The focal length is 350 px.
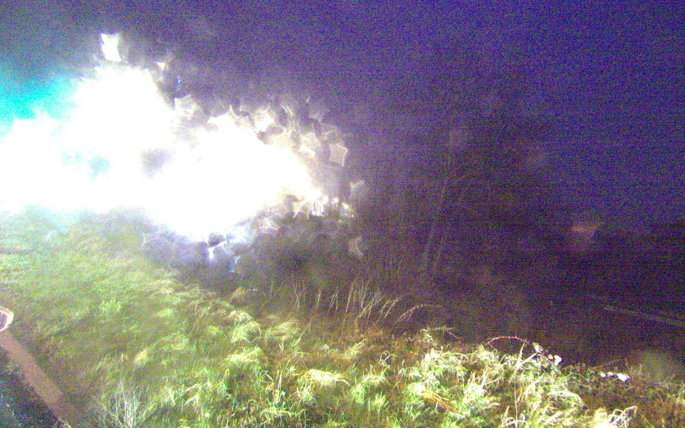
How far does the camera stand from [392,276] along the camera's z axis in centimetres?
2604

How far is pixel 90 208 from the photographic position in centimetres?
1765

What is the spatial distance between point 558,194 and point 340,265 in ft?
62.1

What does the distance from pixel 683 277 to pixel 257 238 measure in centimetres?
7517

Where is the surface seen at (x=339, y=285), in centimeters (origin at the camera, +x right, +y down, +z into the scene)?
(-37, 430, 2544)

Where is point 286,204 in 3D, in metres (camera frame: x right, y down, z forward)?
(-5.40, -1.71, 32.97)

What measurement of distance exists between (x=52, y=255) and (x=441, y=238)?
22.6 metres

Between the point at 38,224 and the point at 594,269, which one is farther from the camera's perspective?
the point at 594,269

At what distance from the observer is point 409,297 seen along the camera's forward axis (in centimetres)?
2246

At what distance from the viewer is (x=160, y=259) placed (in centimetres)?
1291

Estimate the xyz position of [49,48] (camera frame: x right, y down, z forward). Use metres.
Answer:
(-1.17, -0.67, 1.39)

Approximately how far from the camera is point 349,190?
57.1 m

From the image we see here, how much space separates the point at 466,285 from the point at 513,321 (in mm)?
6278

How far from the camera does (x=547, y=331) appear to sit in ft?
68.5

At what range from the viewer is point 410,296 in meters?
23.2

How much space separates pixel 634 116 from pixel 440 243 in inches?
1019

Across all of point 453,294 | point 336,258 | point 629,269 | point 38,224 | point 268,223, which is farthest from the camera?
point 629,269

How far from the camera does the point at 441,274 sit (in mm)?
25976

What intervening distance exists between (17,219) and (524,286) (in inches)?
1757

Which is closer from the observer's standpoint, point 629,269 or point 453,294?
point 453,294

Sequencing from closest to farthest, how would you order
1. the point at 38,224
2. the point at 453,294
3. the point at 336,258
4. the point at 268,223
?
1. the point at 38,224
2. the point at 453,294
3. the point at 268,223
4. the point at 336,258

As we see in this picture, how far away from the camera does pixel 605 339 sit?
2214 centimetres

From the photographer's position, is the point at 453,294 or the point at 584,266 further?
the point at 584,266
